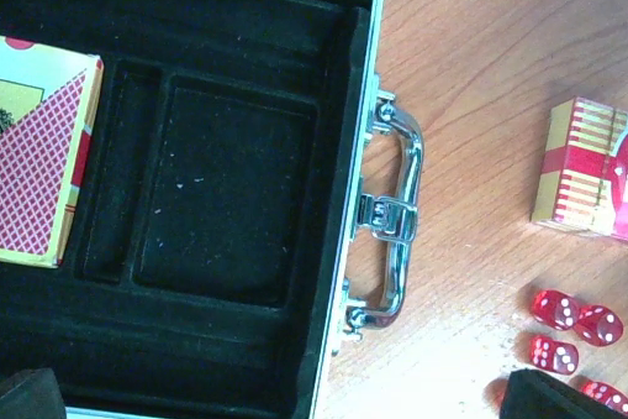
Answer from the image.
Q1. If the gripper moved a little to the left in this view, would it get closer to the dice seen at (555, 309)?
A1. no

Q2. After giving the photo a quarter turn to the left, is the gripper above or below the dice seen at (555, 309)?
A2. below

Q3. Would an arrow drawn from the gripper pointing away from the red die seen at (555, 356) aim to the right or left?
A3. left

